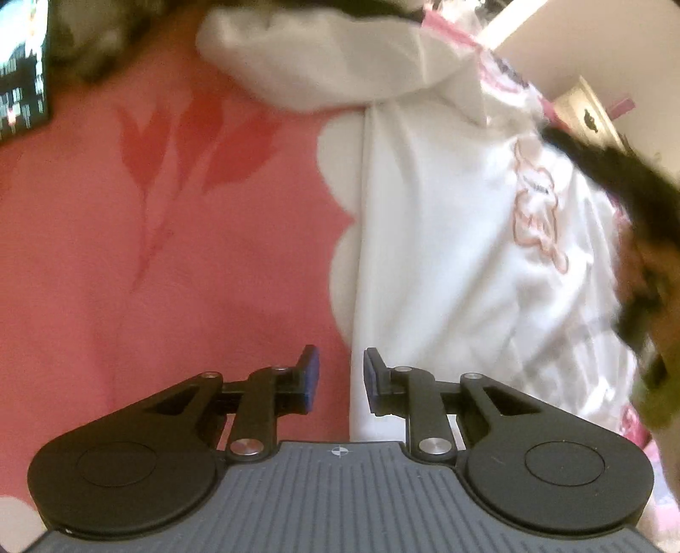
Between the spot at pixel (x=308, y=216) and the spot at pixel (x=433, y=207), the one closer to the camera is the spot at pixel (x=308, y=216).
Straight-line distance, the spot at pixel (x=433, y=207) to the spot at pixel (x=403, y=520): 249 mm.
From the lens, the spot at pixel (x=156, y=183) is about 168 mm away.
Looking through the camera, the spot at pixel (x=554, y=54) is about 970 mm away.
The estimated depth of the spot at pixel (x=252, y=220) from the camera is 190 mm.
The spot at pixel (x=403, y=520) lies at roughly 44 mm from the camera.
